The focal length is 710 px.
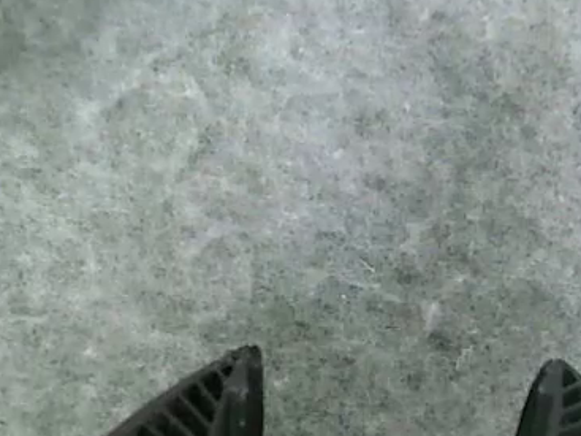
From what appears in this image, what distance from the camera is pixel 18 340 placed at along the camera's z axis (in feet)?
0.475

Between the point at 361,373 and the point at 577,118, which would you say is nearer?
the point at 361,373

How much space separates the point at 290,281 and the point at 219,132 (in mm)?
38

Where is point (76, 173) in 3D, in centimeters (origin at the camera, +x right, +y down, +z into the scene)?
(-4.6, -0.9, 15.6)

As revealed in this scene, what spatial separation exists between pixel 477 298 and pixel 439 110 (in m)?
0.047

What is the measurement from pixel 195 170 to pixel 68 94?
0.104 ft

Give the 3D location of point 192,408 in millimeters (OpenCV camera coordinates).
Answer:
(-16, 30, 113)

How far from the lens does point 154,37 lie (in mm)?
169

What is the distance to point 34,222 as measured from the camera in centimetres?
15.2

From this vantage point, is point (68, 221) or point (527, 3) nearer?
point (68, 221)

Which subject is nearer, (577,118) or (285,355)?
(285,355)

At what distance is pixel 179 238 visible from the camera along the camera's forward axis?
156 mm

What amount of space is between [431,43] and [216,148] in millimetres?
62

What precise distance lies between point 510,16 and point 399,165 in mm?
54

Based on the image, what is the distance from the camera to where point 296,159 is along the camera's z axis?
165 mm

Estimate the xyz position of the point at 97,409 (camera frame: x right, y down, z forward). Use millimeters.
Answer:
(-39, 38, 143)

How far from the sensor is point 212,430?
0.109 meters

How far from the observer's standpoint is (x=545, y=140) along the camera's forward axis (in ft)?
0.584

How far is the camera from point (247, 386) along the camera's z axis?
4.72 inches

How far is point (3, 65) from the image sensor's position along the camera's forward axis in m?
0.161
